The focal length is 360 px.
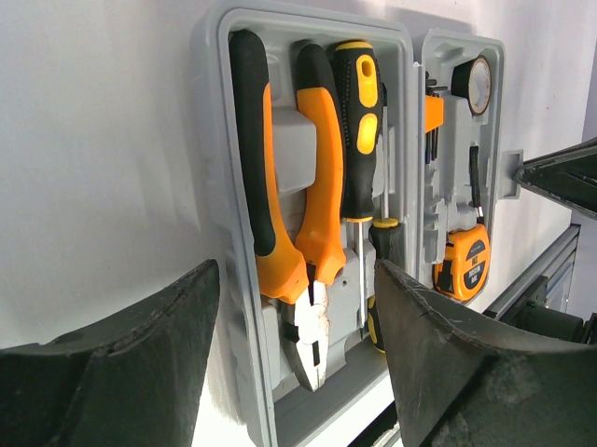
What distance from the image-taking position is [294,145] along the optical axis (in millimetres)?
150

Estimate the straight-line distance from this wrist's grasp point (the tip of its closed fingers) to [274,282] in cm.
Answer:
1.0

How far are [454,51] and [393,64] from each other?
7.7 cm

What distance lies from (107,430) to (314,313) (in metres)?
0.12

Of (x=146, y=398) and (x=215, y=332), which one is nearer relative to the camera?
(x=146, y=398)

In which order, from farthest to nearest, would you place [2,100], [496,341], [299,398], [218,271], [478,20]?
[478,20]
[299,398]
[218,271]
[2,100]
[496,341]

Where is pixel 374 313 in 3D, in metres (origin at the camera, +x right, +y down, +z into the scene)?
(0.043, 0.052, 0.212)

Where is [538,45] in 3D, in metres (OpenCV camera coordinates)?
(0.251, -0.189, 0.379)

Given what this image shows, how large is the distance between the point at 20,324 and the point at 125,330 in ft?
0.20

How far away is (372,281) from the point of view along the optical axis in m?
0.21

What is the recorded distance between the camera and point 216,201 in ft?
0.47

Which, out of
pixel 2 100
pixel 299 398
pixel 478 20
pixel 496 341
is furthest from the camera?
pixel 478 20

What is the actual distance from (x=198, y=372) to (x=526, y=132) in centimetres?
42.4

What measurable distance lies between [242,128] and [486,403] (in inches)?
4.27

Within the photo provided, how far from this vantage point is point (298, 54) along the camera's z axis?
154mm

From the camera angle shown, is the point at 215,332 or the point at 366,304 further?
the point at 366,304

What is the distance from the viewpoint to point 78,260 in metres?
0.12

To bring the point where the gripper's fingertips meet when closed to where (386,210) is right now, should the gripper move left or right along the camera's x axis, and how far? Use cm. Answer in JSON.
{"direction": "right", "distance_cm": 5.0}

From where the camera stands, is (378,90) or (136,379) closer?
(136,379)

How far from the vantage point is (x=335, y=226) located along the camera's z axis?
0.17 metres

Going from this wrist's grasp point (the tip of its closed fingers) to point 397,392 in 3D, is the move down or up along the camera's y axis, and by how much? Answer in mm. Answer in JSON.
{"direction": "down", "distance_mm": 35}

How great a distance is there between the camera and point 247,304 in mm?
145

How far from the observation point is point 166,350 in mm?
90

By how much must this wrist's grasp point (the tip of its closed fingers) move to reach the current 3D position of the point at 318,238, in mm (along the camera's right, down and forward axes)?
(10, -12, 18)

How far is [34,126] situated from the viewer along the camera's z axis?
10.7 centimetres

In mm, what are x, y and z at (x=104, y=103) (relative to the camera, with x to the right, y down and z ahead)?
(-65, -40, 119)

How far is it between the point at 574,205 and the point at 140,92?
311 mm
